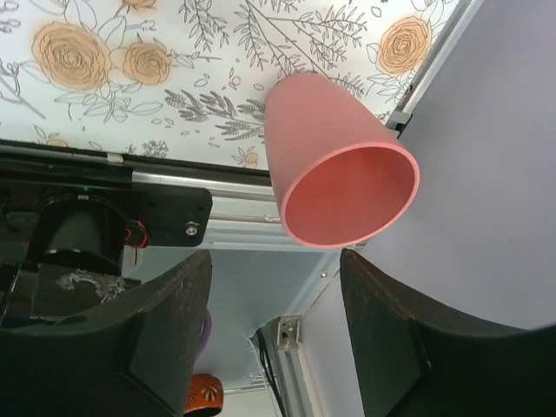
Question for the scene: gripper goes 6cm ahead in its facing direction — is the pink plastic cup still beyond it? Return a boolean.

true

The pink plastic cup sits on which side of the fingers, left or right?

Right, no doubt.

